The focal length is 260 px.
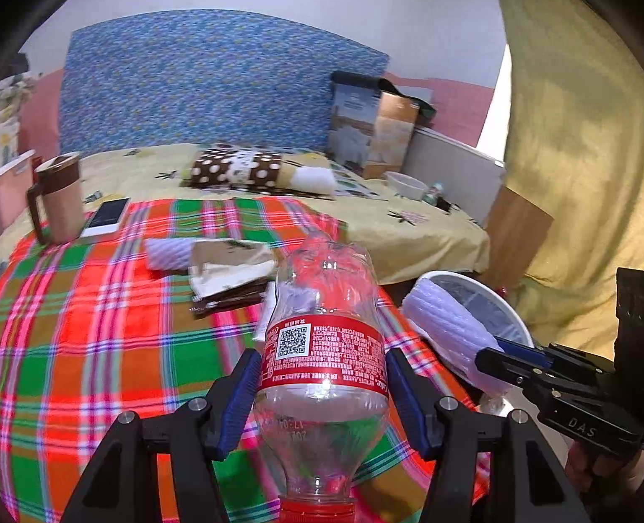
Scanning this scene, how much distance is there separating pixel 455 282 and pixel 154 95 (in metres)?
1.51

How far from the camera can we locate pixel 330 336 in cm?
9.7

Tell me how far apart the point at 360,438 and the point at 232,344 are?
0.17 m

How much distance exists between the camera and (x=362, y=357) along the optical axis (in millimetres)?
94

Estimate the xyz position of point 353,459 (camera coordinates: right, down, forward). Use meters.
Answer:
(0.012, 0.075, 0.077)

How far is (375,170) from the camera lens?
132.5 cm

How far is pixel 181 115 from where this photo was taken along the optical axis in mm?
1060

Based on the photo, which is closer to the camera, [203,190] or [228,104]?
[203,190]

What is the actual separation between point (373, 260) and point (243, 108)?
1.12 metres

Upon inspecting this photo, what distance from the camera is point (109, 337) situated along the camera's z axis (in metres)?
0.18

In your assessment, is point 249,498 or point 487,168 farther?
point 487,168

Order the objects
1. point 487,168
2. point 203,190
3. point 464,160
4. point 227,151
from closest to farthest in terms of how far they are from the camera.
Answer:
point 203,190 → point 227,151 → point 487,168 → point 464,160

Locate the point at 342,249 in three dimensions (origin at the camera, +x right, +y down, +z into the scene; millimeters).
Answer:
(11, -7, 142)

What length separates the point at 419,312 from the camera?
18.2 cm

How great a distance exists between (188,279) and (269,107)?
4.411ft

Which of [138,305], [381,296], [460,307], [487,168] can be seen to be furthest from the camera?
[487,168]

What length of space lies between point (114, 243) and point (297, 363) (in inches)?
14.31

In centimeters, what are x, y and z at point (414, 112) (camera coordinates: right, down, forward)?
(49.7, -83.3, 119.7)

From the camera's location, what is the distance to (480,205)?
106.8cm

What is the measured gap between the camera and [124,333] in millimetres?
189

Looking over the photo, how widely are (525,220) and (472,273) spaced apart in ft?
1.29

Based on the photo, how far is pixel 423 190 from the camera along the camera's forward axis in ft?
3.95

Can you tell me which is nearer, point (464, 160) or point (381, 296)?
point (381, 296)
